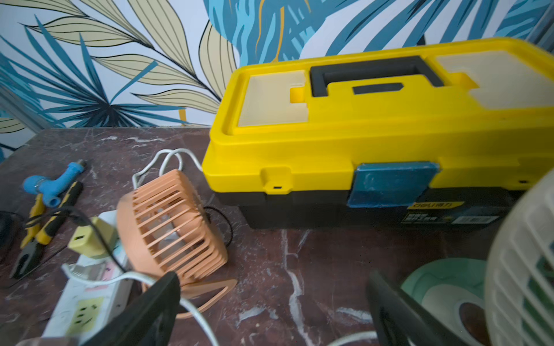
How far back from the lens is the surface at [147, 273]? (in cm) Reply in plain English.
That's 17.6 centimetres.
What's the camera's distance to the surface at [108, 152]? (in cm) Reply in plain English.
Around 48.9 centimetres.
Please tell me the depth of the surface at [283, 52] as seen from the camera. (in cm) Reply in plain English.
The surface at [283, 52] sits about 37.5 centimetres away.
